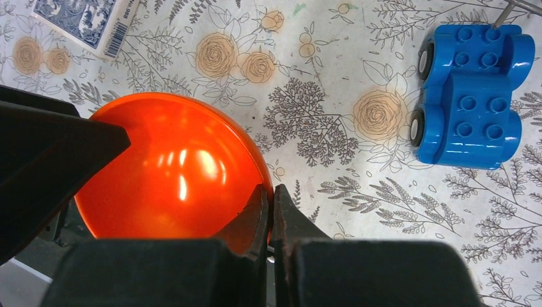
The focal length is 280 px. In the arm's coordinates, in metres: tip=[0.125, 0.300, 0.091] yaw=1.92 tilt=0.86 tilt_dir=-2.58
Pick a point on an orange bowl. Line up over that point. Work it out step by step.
Orange bowl: pixel (172, 190)
Spot straight below the gripper: (297, 174)
Error right in the image ≈ -0.066 m
Error up in the image ≈ -0.003 m
Image right, in the arm's axes = (cos(yaw), sin(yaw)) = (cos(1.92), sin(1.92)) = (-0.342, 0.940)
Image up, in the arm's axes = (-sin(yaw), cos(yaw)) = (-0.940, -0.342)
Move = error right · image right + error up · image up = -0.066 · (-0.342, 0.940) + (-0.003) · (-0.940, -0.342) = (0.025, -0.061) m
Target = tip + move = (0.125, 0.300) + (0.025, -0.061) = (0.150, 0.239) m
Length of the move = √(0.025² + (-0.061)²) = 0.066 m
Lined up already (within 0.02 m)? 0.066 ≥ 0.02, so no
